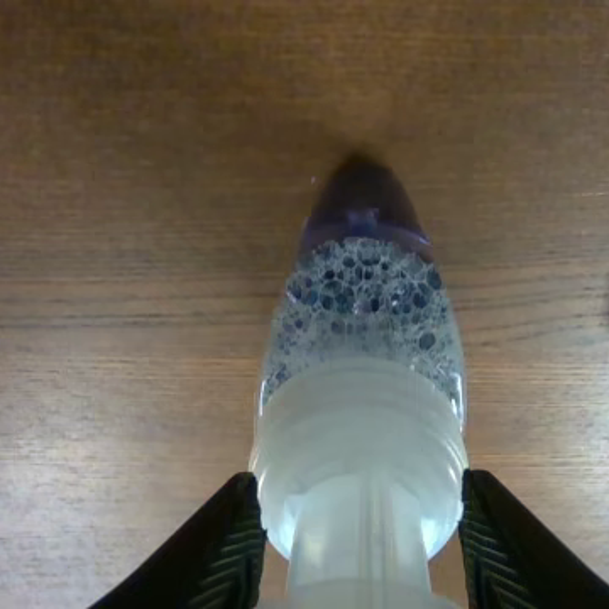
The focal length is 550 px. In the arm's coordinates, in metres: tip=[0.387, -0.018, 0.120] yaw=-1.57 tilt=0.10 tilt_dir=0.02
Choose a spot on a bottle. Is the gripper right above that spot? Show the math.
Bottle: at (359, 454)
Where the gripper would land: (362, 501)
Offset right in the image ≈ -0.001 m
Offset up in the image ≈ 0.010 m
Image right, in the arm's axes = (cos(yaw), sin(yaw)) = (cos(-1.57), sin(-1.57)) = (0.001, -1.000)
Image up, in the arm's axes = (-sin(yaw), cos(yaw)) = (1.000, 0.001)
Move = offset right × image right + offset up × image up = -0.001 × (0.001, -1.000) + 0.010 × (1.000, 0.001) = (0.010, 0.001) m
Target = tip + move = (0.387, -0.018) + (0.010, 0.001) = (0.397, -0.017) m
Length of the move = √(0.010² + 0.001²) = 0.010 m
Lined up (within 0.02 m)? 0.010 < 0.02, so yes
